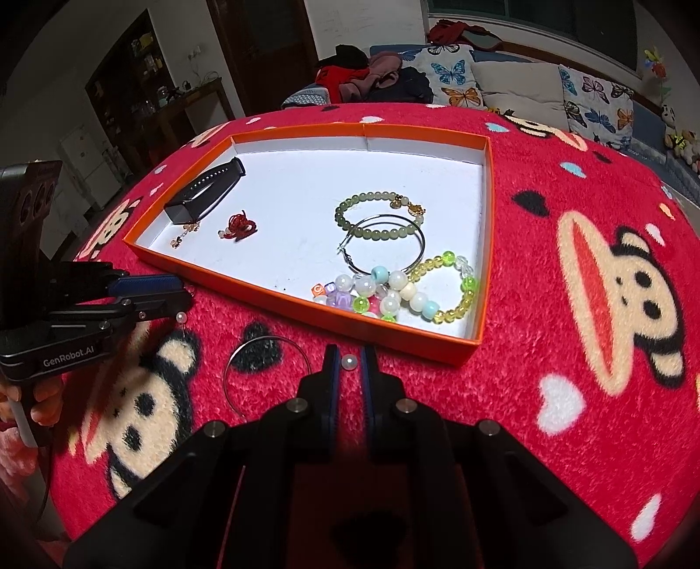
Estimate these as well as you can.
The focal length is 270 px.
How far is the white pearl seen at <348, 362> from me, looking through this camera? 12.7 cm.
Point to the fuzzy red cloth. <569, 393>
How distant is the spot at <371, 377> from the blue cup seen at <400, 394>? Not in view.
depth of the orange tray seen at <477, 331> 9.6 cm.
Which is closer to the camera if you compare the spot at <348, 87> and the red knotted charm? The red knotted charm.
